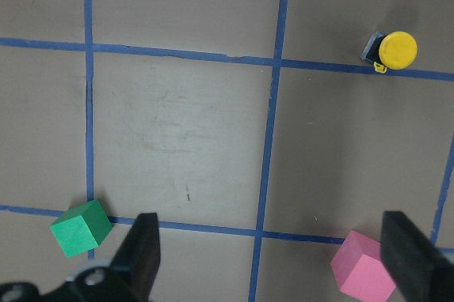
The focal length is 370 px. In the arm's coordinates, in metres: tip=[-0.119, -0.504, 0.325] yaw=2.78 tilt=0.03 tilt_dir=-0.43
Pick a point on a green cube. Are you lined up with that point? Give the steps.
Green cube: at (80, 230)
Spot straight below the gripper: (263, 109)
Offset right in the image ≈ -0.233 m
Offset up in the image ≈ -0.144 m
Image right, in the arm's axes = (cos(yaw), sin(yaw)) = (cos(2.78), sin(2.78)) = (-0.935, 0.354)
Image up, in the arm's axes = (-sin(yaw), cos(yaw)) = (-0.354, -0.935)
Move = offset right × image right + offset up × image up = -0.233 × (-0.935, 0.354) + (-0.144) × (-0.354, -0.935) = (0.269, 0.052) m
Target = tip + move = (-0.119, -0.504) + (0.269, 0.052) = (0.150, -0.452) m
Length of the move = √(0.269² + 0.052²) = 0.274 m
Lined up (within 0.02 m)? 0.274 ≥ 0.02, so no
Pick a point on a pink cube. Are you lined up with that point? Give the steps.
Pink cube: at (361, 276)
Spot straight below the gripper: (263, 109)
Offset right in the image ≈ 0.120 m
Offset up in the image ≈ -0.205 m
Image right, in the arm's axes = (cos(yaw), sin(yaw)) = (cos(2.78), sin(2.78)) = (-0.935, 0.354)
Image up, in the arm's axes = (-sin(yaw), cos(yaw)) = (-0.354, -0.935)
Move = offset right × image right + offset up × image up = 0.120 × (-0.935, 0.354) + (-0.205) × (-0.354, -0.935) = (-0.040, 0.234) m
Target = tip + move = (-0.119, -0.504) + (-0.040, 0.234) = (-0.159, -0.270) m
Length of the move = √((-0.040)² + 0.234²) = 0.237 m
Lined up (within 0.02 m)? 0.237 ≥ 0.02, so no
